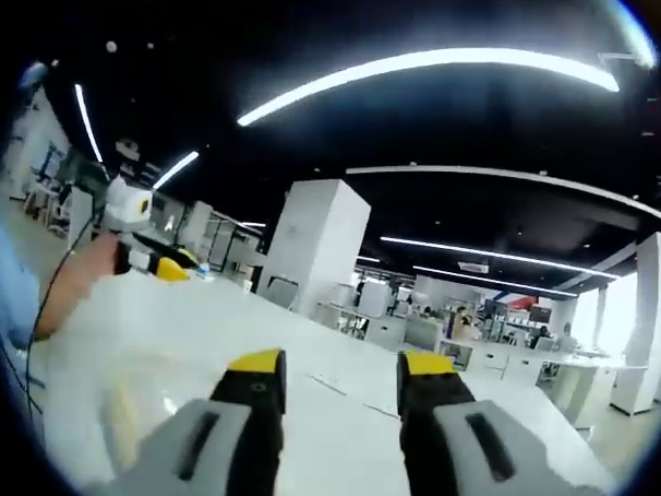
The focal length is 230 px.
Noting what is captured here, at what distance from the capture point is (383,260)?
5266mm

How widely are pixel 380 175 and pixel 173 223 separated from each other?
18.192ft

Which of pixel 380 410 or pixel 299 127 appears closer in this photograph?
pixel 380 410

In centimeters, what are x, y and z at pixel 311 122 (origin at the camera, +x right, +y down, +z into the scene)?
(-26.0, -159.4, 261.9)

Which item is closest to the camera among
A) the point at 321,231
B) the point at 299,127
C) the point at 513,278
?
the point at 299,127

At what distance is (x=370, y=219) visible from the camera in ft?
15.497

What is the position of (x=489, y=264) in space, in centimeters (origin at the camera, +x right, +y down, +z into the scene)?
(364.0, 37.8, 436.6)

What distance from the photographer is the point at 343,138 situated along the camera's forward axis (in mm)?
2738

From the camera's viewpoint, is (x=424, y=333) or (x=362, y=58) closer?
(x=362, y=58)

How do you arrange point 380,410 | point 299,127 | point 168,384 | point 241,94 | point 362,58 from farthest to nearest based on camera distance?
point 299,127, point 241,94, point 362,58, point 380,410, point 168,384

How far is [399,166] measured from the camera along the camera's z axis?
266.5 cm

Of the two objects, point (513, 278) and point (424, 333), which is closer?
point (424, 333)

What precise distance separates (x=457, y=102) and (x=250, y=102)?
2327 mm

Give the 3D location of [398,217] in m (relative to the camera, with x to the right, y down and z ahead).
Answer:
(1.310, -0.583, 4.268)

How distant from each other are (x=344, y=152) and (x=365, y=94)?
1.093 meters

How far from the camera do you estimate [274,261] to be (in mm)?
3575

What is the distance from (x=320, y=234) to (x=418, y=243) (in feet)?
7.798

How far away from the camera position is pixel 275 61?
5.429 ft

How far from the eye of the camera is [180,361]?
338 mm

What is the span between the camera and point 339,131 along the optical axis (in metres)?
2.637

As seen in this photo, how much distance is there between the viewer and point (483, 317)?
13.712 ft

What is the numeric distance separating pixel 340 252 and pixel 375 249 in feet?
6.221

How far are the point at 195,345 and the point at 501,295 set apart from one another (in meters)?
5.741
